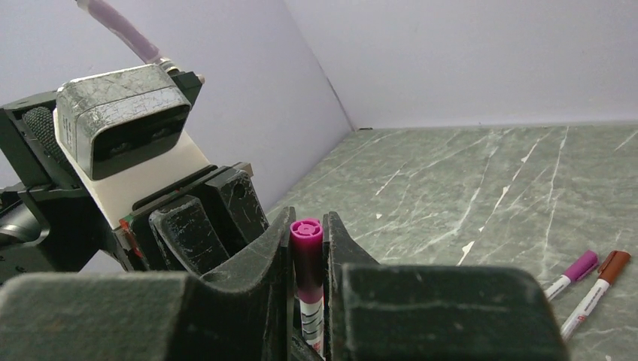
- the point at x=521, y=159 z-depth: 52.1 cm
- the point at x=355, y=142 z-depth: 88.6 cm
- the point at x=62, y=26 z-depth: 57.4 cm
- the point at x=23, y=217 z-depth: 22.0 cm
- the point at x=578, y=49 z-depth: 47.5 cm
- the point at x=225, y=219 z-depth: 16.8 cm
